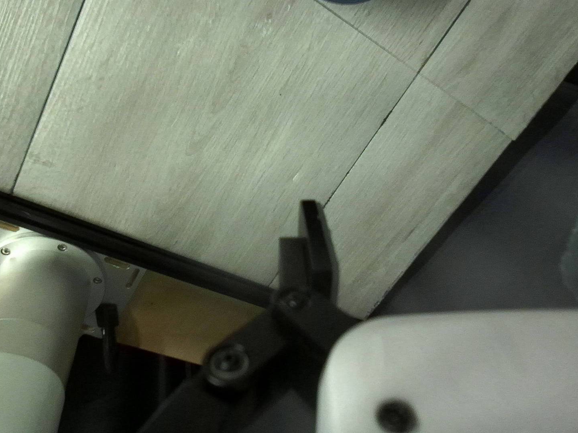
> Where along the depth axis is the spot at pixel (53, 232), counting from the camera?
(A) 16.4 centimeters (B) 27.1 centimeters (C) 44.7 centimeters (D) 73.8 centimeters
(C)
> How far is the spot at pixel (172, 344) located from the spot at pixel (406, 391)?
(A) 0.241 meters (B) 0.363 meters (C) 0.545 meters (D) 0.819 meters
(C)
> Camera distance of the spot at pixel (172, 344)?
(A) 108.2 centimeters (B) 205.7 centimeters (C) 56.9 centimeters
(C)
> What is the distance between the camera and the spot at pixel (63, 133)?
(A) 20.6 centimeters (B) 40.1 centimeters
(B)
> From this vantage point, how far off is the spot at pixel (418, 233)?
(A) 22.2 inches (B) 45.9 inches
(A)
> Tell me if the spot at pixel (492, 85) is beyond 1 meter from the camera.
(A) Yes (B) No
(B)
